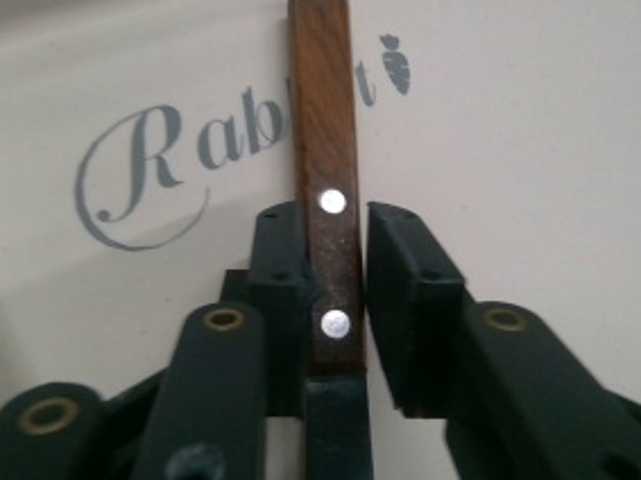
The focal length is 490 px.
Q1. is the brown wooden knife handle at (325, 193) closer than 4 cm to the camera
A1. No.

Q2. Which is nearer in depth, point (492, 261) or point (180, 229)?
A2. Point (180, 229).

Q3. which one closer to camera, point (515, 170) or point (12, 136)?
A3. Point (12, 136).

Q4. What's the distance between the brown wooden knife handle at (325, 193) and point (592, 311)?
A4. Roughly 9.0 cm.

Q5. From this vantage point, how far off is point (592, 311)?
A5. Roughly 14.0 cm.

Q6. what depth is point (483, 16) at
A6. Roughly 16.5 cm.

